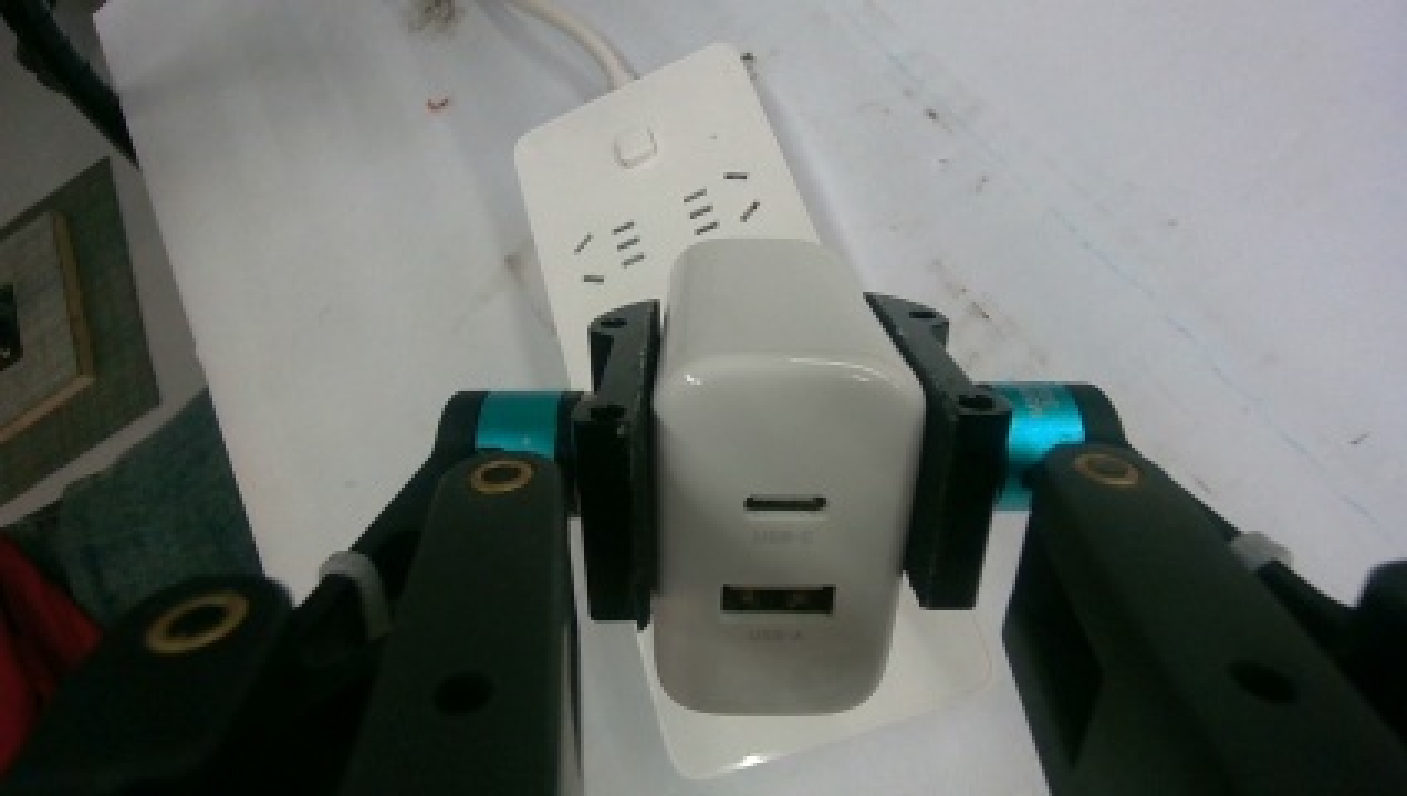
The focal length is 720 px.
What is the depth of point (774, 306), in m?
0.095
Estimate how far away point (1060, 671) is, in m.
0.071
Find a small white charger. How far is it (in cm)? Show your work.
Location: (788, 396)
Endpoints: (658, 477), (914, 477)
Span in the image = 914 - 658 = 256 px
Real span ~ 3.1 cm
Distance from the camera = focal length * real span / span in the image = 720 * 3.1 / 256 = 8.7 cm
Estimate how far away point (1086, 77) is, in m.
0.236
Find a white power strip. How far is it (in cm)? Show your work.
Location: (652, 174)
Endpoints: (543, 264), (782, 157)
Span in the image = sqrt((782 - 543)**2 + (264 - 157)**2) = 262 px
Real span ~ 8.5 cm
Distance from the camera = focal length * real span / span in the image = 720 * 8.5 / 262 = 23.4 cm
